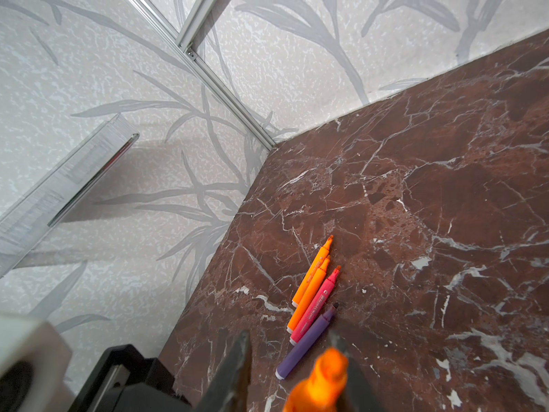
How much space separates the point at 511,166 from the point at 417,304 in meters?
0.190

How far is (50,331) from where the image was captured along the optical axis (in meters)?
0.077

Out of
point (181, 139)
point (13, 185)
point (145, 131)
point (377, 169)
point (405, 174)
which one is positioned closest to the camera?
point (405, 174)

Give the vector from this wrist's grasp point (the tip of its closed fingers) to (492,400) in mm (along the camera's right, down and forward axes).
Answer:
(173, 96, 84)

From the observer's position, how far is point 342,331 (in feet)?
0.965

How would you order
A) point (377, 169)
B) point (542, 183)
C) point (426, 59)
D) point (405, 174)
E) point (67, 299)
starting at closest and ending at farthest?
point (542, 183)
point (405, 174)
point (377, 169)
point (426, 59)
point (67, 299)

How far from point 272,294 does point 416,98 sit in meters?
0.447

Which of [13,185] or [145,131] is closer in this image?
[13,185]

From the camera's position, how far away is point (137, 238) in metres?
0.630

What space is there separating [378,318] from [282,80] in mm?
610

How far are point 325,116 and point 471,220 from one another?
0.494m

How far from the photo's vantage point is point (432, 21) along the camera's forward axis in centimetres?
41.2

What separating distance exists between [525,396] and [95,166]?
0.683 m

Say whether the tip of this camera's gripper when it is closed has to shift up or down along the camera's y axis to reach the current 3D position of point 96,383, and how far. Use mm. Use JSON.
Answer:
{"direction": "down", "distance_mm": 35}

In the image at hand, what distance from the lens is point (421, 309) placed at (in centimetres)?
24.6

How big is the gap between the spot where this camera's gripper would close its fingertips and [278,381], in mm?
287

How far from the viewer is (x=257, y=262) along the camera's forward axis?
510mm

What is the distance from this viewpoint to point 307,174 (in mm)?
570

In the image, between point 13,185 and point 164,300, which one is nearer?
point 13,185

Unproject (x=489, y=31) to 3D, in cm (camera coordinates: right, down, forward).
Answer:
(37.1, -28.1, 38.4)

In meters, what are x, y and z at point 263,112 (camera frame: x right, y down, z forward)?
(-0.037, -0.296, 0.792)

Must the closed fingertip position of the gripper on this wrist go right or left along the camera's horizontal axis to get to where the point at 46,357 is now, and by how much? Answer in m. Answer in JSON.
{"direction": "left", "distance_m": 0.077}

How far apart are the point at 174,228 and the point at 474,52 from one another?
2.578 feet

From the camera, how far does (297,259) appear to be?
0.426 m

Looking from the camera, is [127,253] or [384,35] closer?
[384,35]

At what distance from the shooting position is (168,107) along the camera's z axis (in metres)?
0.693

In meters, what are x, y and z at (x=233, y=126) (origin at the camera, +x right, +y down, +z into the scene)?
(-0.140, -0.258, 0.819)
